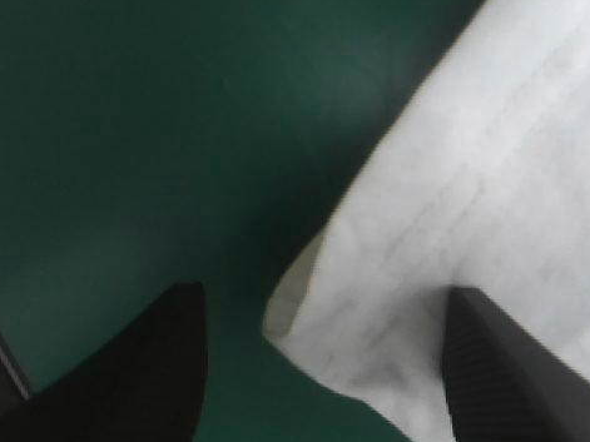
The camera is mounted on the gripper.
(1) How far does point (284, 311) sit from point (410, 371)?
[A] 1.1 inches [B] 2.0 inches
Solution: [A]
(2) At what distance from the camera does point (232, 296) appear?
[A] 3.7 inches [B] 5.5 inches
Solution: [B]
(3) camera to point (318, 286) distance pls
[A] 9.9 inches [B] 4.9 inches [C] 19.7 inches [D] 2.5 inches
Solution: [B]
(4) How far from the camera would you say point (494, 392) is?
[A] 7.4 inches [B] 3.7 inches
Solution: [B]
(5) Estimate the distance between the camera and point (284, 311).
[A] 5.1 inches [B] 2.8 inches [C] 0.9 inches [D] 1.6 inches
Solution: [A]
(6) Tell me how far into the scene point (410, 371) sits, measured from the camera.
[A] 2.9 inches [B] 5.1 inches
Solution: [B]
(7) Given 7 inches, is point (283, 405) nearer the camera than that?
[A] Yes [B] No
Solution: [A]
(8) What depth does the camera see point (543, 274) at?
[A] 0.9 inches [B] 4.6 inches [C] 2.6 inches [D] 1.5 inches
Solution: [B]
